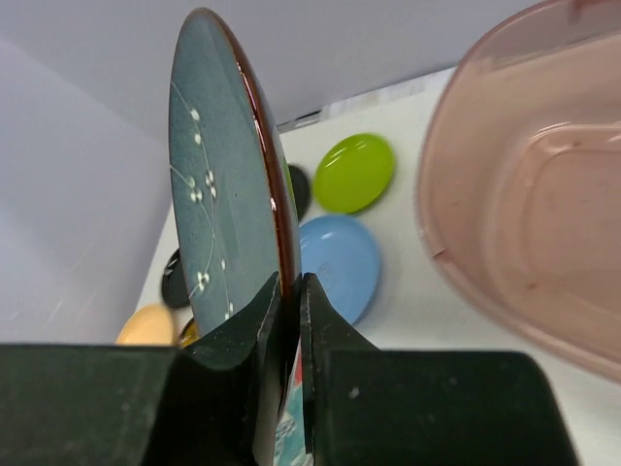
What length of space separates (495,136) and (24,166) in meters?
0.851

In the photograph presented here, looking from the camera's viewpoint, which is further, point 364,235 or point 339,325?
point 364,235

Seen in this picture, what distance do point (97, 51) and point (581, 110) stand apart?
2.720 ft

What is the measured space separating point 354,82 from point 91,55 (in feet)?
1.725

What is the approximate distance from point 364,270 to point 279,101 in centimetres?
43.2

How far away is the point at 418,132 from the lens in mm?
600

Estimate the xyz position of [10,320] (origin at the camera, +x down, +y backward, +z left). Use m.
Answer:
(0.157, -0.721, 0.577)

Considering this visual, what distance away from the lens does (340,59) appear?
2.164 feet

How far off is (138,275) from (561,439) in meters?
1.004

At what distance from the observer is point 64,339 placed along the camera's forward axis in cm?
79.4

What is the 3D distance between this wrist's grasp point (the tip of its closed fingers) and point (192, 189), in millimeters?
138

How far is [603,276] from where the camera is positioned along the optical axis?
0.385 meters

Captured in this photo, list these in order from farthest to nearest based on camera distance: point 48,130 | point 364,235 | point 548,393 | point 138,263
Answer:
point 138,263
point 48,130
point 364,235
point 548,393

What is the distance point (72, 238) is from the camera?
0.815 m

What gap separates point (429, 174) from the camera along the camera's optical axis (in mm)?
371

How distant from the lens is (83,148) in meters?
0.843

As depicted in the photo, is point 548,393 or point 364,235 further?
point 364,235

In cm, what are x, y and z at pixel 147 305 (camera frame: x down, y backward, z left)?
(15.0, -85.6, 37.1)

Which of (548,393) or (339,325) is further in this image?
(339,325)

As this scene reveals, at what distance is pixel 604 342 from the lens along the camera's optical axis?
355 mm

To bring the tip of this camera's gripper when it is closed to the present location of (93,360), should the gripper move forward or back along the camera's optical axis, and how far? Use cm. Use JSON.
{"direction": "back", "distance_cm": 11.6}

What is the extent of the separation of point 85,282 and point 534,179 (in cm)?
87.2

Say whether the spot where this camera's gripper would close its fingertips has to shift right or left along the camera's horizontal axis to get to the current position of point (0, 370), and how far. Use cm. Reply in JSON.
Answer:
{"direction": "left", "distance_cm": 2.1}

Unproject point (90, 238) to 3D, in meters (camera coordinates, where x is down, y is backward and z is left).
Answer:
(-0.001, -0.846, 0.494)

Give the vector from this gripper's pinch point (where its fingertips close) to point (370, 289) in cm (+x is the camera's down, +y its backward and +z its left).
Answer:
(5.4, -37.6, -8.8)

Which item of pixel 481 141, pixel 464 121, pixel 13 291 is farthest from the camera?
pixel 13 291

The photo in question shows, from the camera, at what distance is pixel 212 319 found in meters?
0.256
